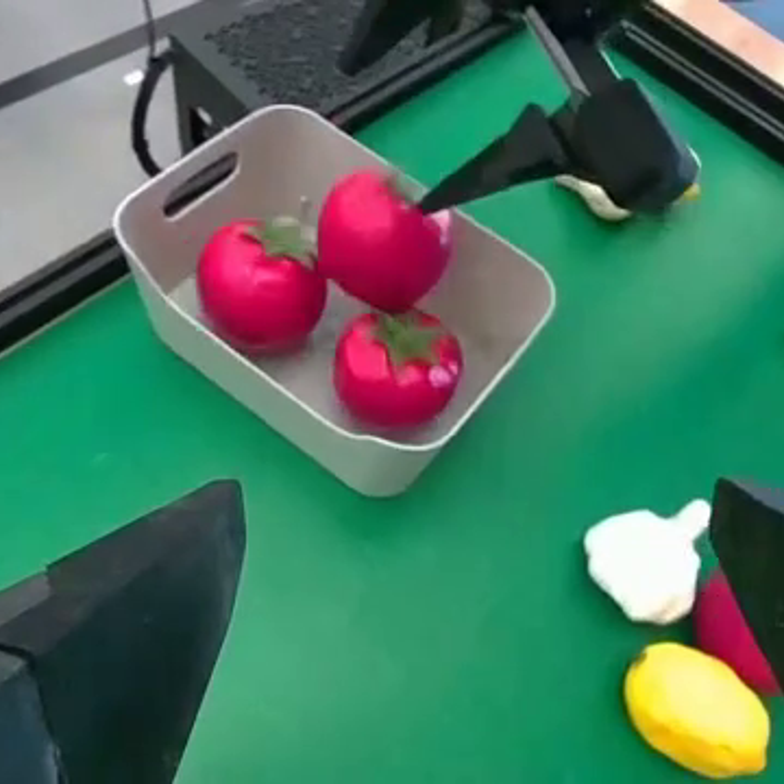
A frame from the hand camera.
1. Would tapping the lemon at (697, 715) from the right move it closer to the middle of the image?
Yes.
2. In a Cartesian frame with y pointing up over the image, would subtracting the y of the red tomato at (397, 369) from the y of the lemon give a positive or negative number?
Negative.
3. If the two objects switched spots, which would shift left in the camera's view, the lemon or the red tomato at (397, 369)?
The lemon.
